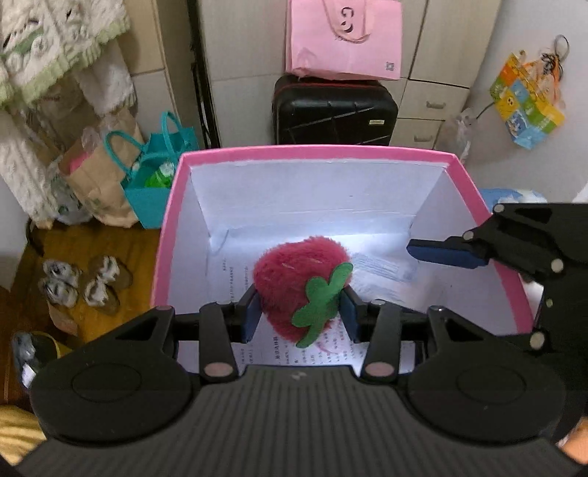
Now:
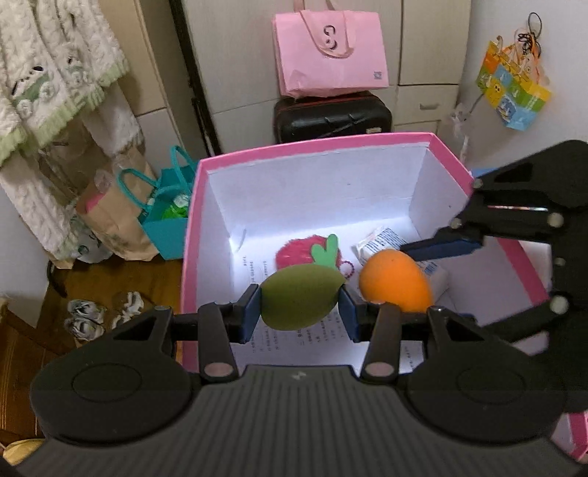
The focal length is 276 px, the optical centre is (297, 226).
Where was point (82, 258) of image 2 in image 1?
[62, 219]
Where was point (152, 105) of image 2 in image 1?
[150, 65]
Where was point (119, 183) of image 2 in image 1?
[106, 145]
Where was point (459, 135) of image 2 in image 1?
[462, 139]
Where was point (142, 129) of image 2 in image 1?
[136, 90]
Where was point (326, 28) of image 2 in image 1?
[344, 10]
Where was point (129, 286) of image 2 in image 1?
[106, 250]
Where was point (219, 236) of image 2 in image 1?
[198, 235]
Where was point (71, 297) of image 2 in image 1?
[48, 256]
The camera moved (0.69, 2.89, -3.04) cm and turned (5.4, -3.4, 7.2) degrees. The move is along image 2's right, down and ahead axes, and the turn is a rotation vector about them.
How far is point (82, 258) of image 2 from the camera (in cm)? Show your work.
Same point in image 1: (62, 219)
Lens distortion: too large to triangulate
Depth ≈ 85.8 cm
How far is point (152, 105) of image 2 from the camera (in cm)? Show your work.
Same point in image 1: (150, 65)
Lens distortion: too large to triangulate
Depth ≈ 86.1 cm
